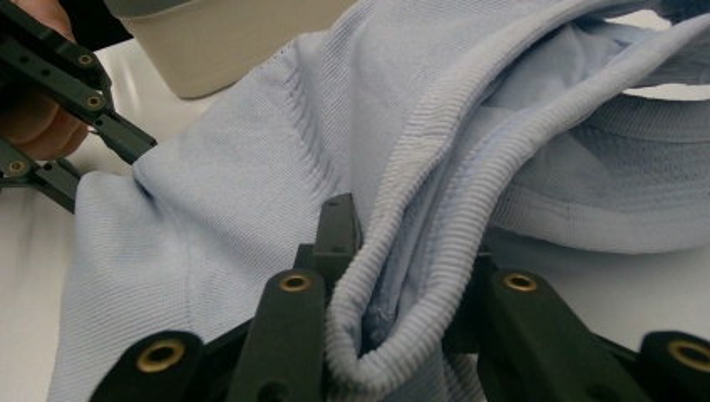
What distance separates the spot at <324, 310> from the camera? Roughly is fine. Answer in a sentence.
It's roughly 6 centimeters from the lens.
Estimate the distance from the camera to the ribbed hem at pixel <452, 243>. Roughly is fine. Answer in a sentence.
The depth is 7 centimeters.
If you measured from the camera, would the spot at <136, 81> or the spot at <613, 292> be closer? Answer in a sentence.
It looks like the spot at <613, 292> is nearer.
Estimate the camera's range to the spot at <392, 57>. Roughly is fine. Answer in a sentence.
That's 10 centimeters.
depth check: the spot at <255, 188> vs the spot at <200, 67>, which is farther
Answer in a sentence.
The more distant is the spot at <200, 67>.
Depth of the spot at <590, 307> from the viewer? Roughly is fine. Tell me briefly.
Looks like 15 centimeters.
